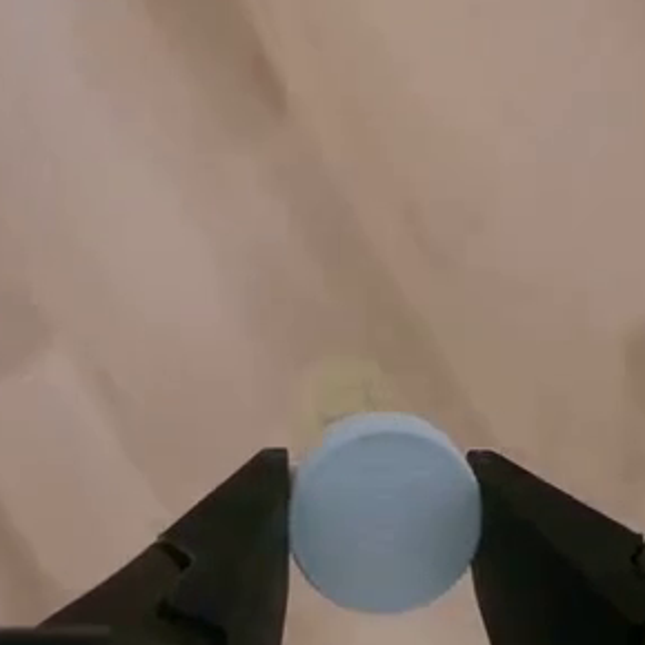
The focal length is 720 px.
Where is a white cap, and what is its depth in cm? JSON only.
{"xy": [383, 508], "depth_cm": 9.2}
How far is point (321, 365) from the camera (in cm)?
20.7
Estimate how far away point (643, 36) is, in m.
0.200
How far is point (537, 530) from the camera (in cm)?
7.8
